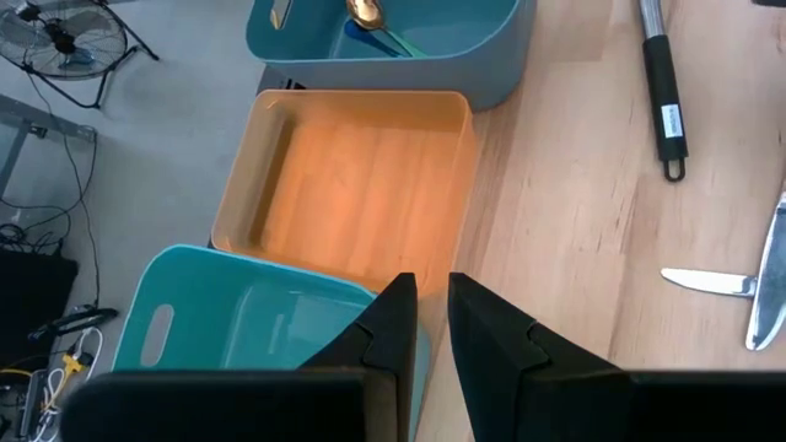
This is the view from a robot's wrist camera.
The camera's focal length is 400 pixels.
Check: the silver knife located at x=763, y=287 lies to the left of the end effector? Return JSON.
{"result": false}
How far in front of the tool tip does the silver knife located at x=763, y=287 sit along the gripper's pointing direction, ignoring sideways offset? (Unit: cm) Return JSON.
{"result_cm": 15.5}
